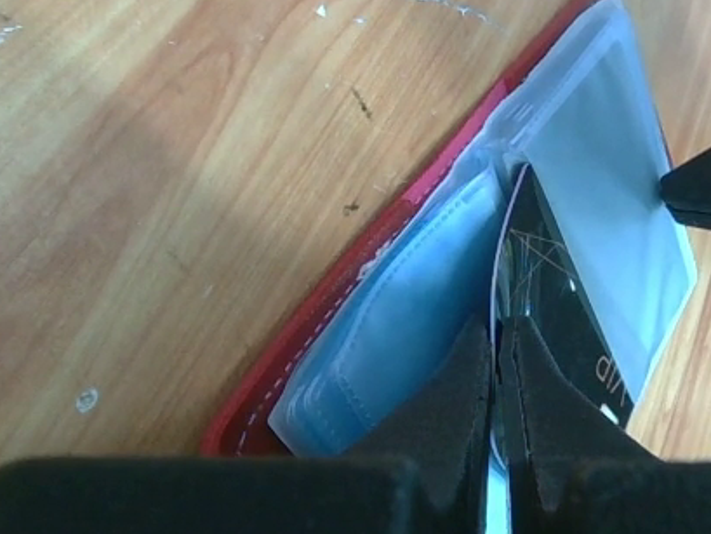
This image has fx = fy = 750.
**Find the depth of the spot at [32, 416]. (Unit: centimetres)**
roughly 9.9cm

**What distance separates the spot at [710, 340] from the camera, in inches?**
roughly 10.6in

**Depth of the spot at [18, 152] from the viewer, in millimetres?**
roughly 96mm

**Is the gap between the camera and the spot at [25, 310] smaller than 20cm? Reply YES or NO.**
YES

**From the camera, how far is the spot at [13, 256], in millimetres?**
roughly 96mm

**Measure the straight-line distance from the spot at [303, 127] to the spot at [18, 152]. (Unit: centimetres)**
roughly 4.3cm

